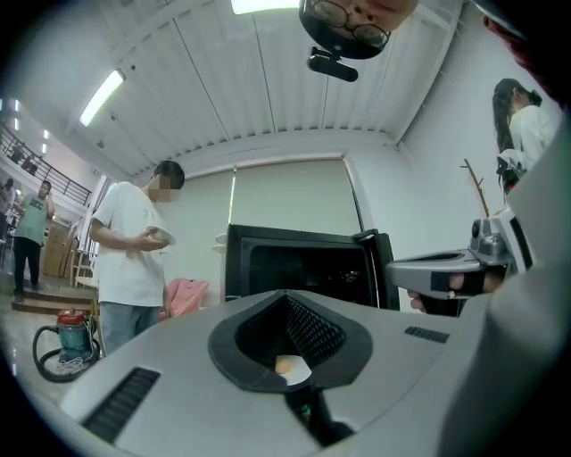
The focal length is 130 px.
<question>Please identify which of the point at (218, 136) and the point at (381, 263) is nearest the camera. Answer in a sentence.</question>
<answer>Looking at the point at (218, 136) and the point at (381, 263), the camera sits closer to the point at (381, 263).</answer>
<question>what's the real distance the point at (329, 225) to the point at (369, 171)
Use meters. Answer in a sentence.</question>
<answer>A straight line from the point at (329, 225) to the point at (369, 171) would be 0.89 m long.</answer>
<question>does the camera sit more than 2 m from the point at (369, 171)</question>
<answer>no</answer>
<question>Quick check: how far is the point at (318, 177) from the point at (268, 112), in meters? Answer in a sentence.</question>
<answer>The straight-line distance between the point at (318, 177) and the point at (268, 112) is 1.10 m.</answer>
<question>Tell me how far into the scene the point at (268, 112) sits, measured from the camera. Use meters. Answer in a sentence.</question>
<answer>From where the picture was taken, the point at (268, 112) is about 1.45 m away.</answer>
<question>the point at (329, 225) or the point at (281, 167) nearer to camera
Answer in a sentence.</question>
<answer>Measured from the camera, the closer of the point at (329, 225) and the point at (281, 167) is the point at (329, 225).</answer>
